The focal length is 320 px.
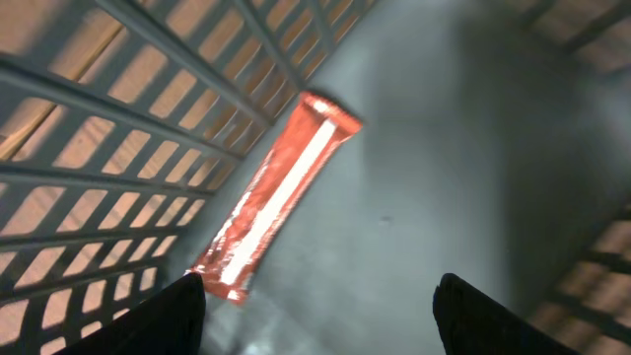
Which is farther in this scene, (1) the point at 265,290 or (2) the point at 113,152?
(1) the point at 265,290

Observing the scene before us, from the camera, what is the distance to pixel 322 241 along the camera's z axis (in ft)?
0.829

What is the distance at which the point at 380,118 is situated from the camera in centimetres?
25.1

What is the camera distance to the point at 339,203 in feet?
0.826

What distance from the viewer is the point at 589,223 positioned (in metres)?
0.220

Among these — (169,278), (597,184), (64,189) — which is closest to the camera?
(64,189)

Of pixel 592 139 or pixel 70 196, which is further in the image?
pixel 592 139

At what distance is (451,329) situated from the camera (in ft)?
0.277

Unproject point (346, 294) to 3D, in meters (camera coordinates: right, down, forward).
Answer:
(0.022, 0.090, 0.247)

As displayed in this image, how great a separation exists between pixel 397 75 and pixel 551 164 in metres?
0.130

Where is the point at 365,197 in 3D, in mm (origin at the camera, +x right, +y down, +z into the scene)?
(37, 15, 249)

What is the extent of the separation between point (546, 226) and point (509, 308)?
0.064 m

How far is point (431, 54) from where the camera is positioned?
0.815ft

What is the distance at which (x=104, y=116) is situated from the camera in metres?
0.144

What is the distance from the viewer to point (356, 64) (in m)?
0.257

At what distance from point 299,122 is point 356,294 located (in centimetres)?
13.9

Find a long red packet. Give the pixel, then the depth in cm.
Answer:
(276,197), 25.2 cm

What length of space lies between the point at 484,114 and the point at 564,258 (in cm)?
11.6
